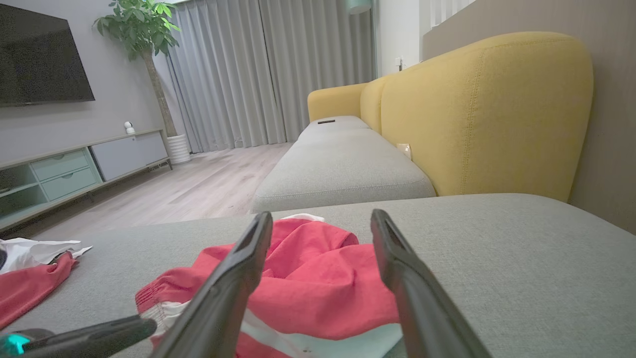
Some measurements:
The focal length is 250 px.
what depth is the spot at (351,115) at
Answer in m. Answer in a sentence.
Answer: The z-distance from the camera to the spot at (351,115) is 2.87m.
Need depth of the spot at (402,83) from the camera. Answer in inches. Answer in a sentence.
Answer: Relative to the camera, the spot at (402,83) sits at a depth of 43in.
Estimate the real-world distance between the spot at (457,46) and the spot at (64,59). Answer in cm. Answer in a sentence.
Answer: Between the spot at (457,46) and the spot at (64,59), the distance is 313cm.
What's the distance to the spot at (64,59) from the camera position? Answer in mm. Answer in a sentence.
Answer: The spot at (64,59) appears at a camera distance of 2057mm.
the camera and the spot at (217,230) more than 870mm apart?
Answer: No.
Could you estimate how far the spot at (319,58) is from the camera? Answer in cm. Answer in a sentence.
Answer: Along the camera's viewing axis, the spot at (319,58) is 352cm out.
